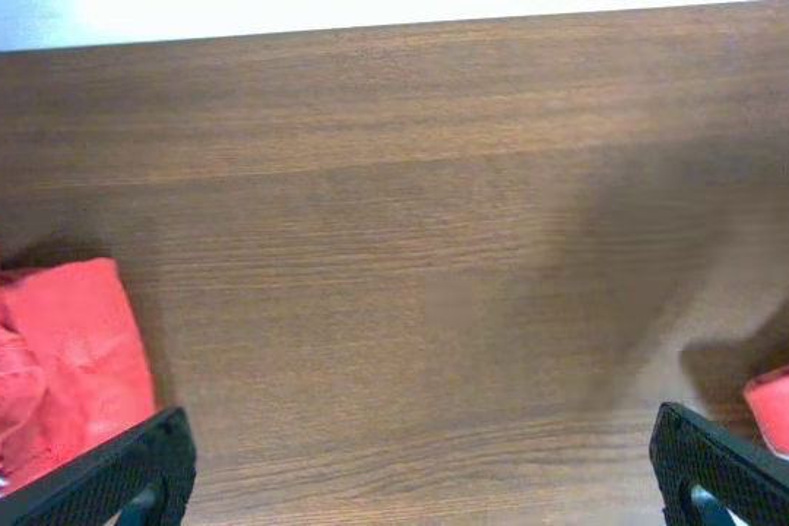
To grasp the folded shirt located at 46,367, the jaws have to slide left.
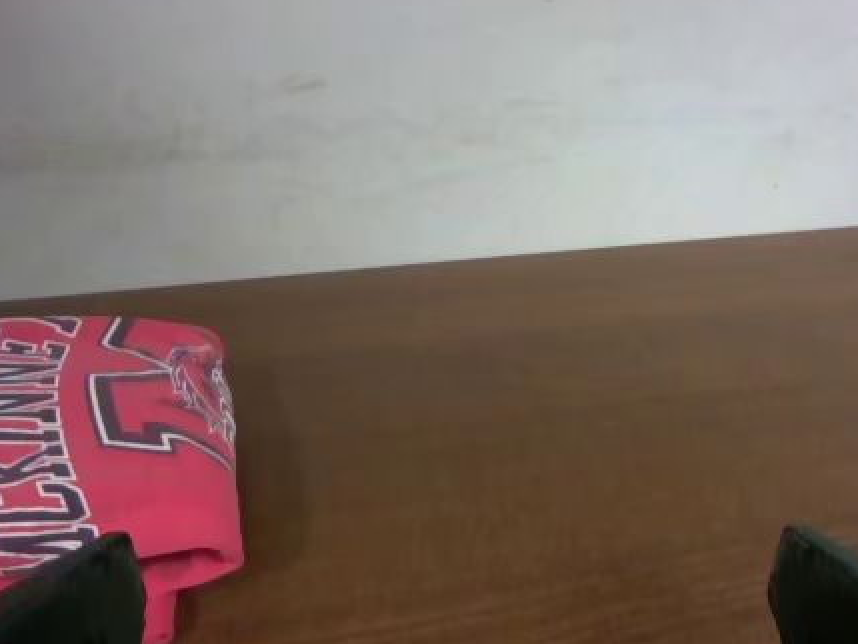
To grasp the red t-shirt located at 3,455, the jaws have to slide left.
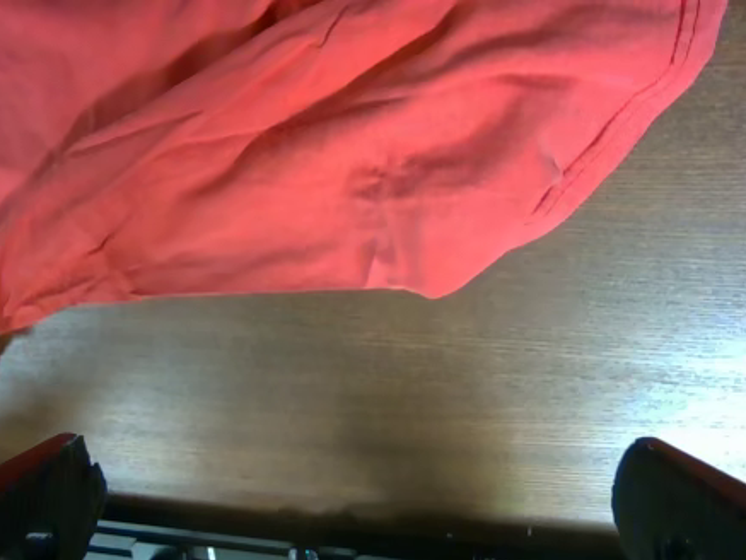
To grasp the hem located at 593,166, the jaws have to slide right.
